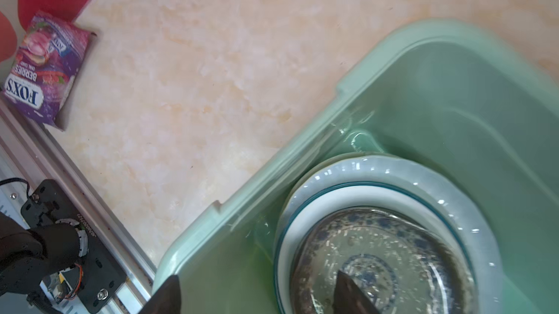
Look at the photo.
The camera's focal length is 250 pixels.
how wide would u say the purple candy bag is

Approx. 10.0 cm

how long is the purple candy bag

Approx. 15.3 cm

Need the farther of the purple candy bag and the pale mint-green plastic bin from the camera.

The purple candy bag

